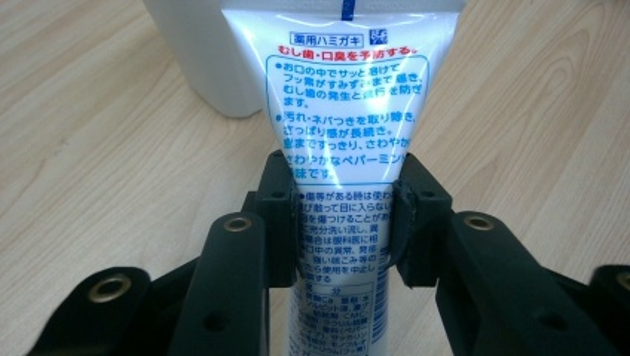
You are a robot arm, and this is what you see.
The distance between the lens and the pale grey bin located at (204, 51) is 172 mm.
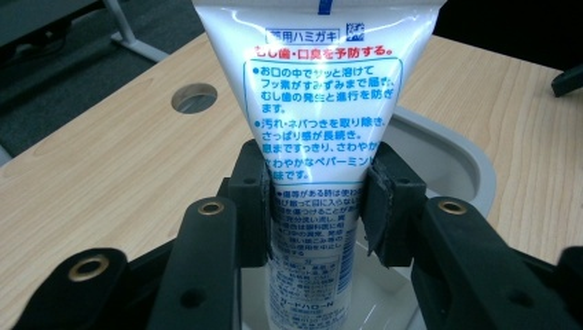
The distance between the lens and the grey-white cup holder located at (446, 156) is 134 mm.
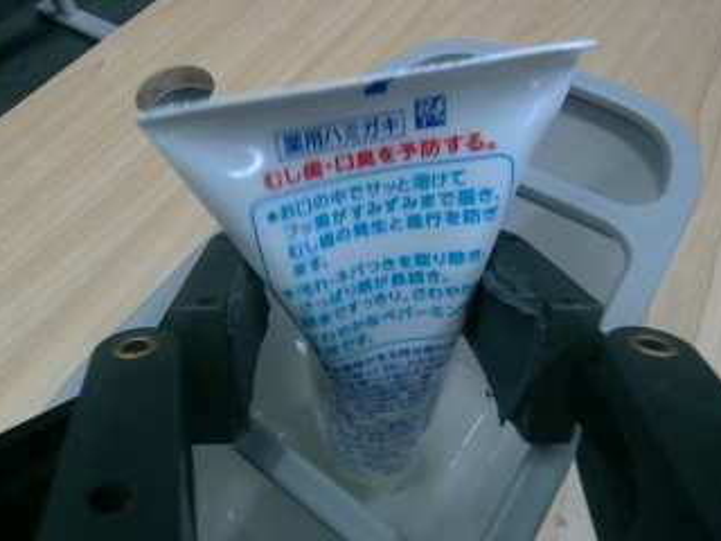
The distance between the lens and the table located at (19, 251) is 239 mm.
